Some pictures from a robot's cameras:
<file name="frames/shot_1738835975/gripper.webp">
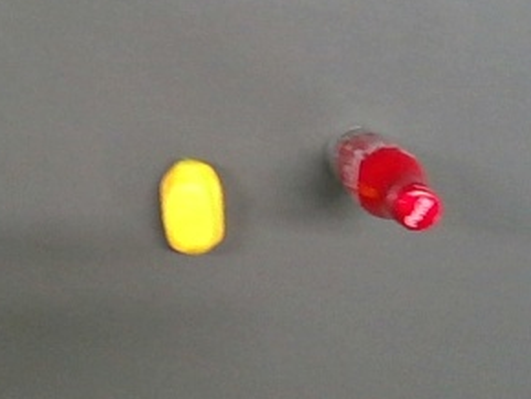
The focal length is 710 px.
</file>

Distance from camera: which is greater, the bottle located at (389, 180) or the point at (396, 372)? The point at (396, 372).
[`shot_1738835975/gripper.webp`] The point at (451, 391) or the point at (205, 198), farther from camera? The point at (451, 391).
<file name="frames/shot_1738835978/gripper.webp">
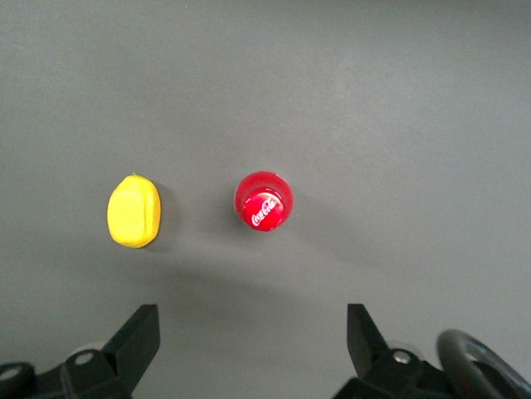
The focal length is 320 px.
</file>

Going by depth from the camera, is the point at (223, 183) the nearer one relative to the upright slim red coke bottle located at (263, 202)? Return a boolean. False
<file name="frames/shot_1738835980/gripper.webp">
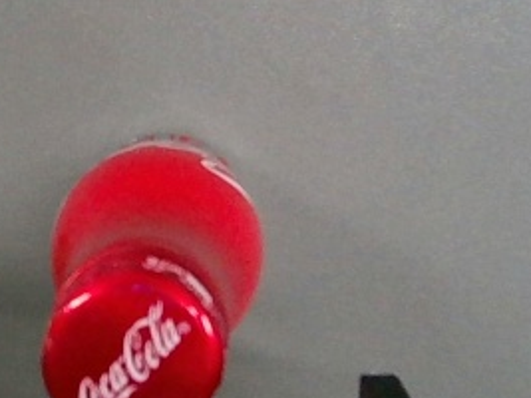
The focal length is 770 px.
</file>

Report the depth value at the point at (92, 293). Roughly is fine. Roughly 10 centimeters.
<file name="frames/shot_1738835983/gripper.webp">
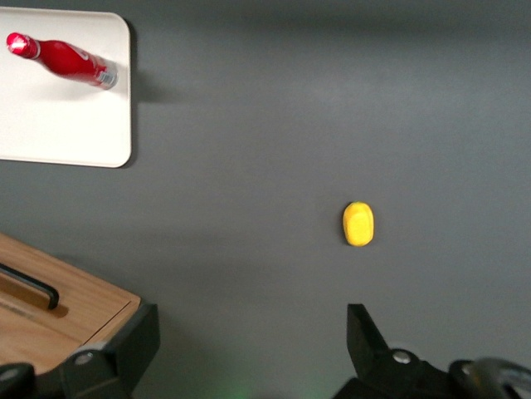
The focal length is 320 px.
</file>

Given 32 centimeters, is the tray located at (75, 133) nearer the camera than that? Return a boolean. False
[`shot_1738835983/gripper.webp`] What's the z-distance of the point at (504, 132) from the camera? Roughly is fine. Roughly 55 centimeters.
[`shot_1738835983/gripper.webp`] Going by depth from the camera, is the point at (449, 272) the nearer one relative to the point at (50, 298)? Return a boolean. False
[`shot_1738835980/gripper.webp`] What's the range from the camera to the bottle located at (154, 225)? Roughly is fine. Roughly 13 centimeters.
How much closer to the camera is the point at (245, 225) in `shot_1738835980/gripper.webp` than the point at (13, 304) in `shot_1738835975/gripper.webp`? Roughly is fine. 43 centimeters.
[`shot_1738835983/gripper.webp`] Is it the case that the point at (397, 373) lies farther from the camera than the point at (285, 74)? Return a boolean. False
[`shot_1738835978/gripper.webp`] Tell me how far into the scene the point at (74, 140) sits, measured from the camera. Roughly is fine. Roughly 36 centimeters.
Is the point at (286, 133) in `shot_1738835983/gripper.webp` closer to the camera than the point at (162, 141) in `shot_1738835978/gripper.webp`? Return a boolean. False
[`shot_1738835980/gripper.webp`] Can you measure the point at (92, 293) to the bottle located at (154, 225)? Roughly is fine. Roughly 3 centimeters.
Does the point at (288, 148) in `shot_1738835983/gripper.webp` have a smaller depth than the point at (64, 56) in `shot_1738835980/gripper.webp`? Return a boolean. False
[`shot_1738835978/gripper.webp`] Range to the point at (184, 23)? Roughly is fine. Roughly 36 centimeters.
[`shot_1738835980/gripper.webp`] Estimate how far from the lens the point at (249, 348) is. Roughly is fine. Roughly 30 centimeters.
